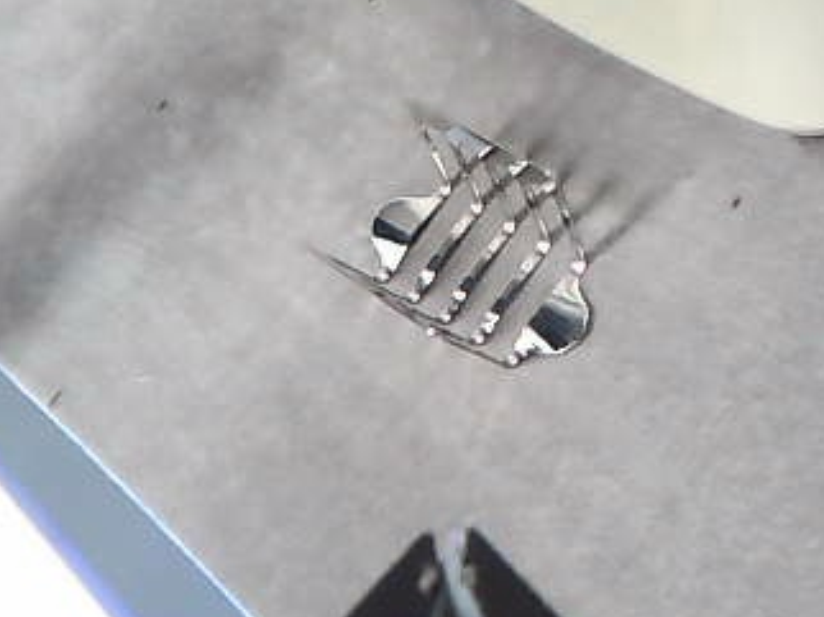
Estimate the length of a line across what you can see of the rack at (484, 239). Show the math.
Physical size ~ 8.5 cm
Opposite edges: (435, 333), (540, 164)
Size in pixels = sqrt((540 - 435)**2 + (333 - 164)**2) = 199 px
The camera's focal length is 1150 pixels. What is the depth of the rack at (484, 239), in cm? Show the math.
Depth = focal length * physical size / size in pixels = 1150 * 8.5 / 199 = 49.1 cm
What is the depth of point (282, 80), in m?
0.560
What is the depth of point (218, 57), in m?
0.580
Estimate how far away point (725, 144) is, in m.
0.462
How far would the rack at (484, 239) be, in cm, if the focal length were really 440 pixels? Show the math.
Depth = focal length * physical size / size in pixels = 440 * 8.5 / 199 = 18.8 cm
